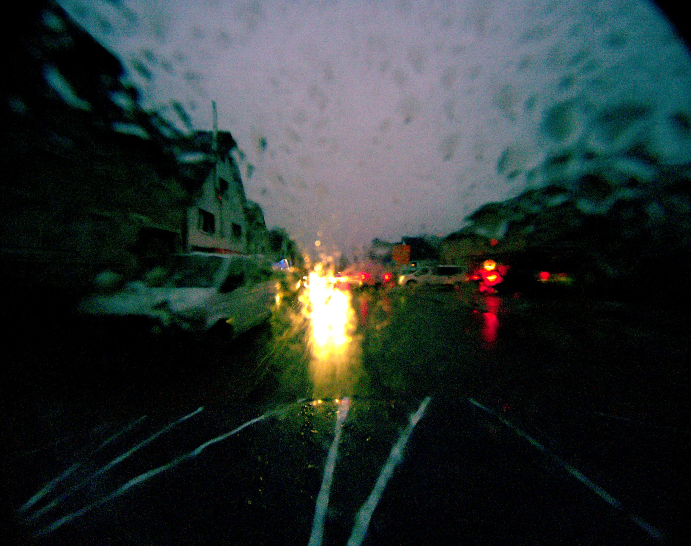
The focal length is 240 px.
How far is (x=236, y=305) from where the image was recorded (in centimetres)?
464

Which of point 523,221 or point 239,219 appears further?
point 523,221

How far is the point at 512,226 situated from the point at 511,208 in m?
3.38

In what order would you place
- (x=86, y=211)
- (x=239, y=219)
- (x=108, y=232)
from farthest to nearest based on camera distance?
(x=239, y=219), (x=108, y=232), (x=86, y=211)

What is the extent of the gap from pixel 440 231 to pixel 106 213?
2189 centimetres

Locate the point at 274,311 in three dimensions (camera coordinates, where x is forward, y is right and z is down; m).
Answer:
(7.06, -2.12, 1.04)

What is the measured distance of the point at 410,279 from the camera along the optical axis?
19765 mm

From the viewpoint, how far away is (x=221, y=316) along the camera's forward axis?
13.4 ft

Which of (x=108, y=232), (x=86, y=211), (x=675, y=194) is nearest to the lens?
(x=86, y=211)

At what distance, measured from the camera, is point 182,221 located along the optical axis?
482 inches

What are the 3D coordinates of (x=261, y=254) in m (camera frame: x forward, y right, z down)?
(29.67, -10.43, -2.60)

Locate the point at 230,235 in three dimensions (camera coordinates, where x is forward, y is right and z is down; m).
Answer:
(17.50, -8.41, -2.90)

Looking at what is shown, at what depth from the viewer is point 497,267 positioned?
3127 centimetres

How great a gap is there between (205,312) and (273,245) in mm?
43175

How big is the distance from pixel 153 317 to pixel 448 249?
141 ft

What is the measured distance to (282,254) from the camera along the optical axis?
45.9 meters

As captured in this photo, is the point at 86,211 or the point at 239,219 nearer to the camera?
the point at 86,211

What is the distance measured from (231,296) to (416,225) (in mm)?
21198

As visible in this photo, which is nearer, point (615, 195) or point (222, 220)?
point (615, 195)

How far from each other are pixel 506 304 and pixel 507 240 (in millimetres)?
23046

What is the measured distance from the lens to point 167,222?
11.3 metres

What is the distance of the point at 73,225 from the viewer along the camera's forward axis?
7343 millimetres

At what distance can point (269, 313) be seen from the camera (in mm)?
6691
